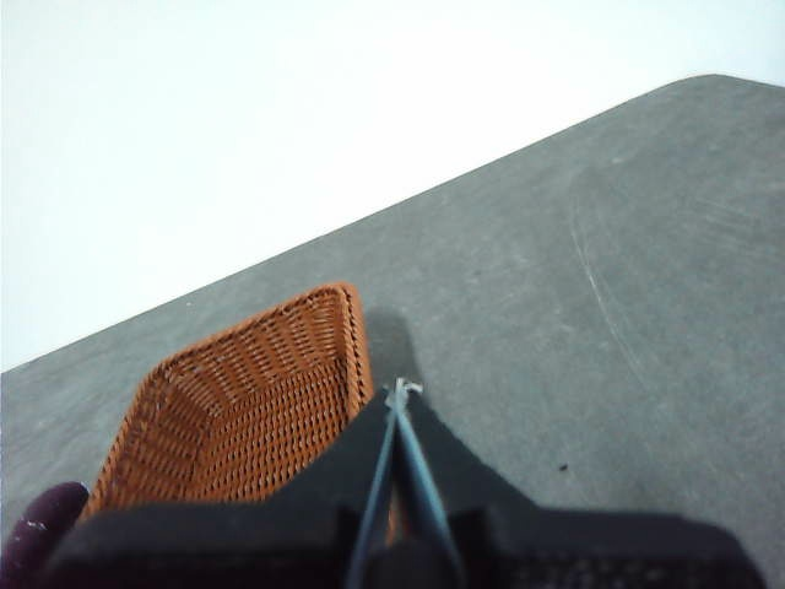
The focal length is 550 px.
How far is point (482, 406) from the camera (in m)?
0.365
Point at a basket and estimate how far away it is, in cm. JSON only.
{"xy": [244, 406], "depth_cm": 45.6}
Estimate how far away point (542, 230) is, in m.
0.529
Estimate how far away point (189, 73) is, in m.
0.662
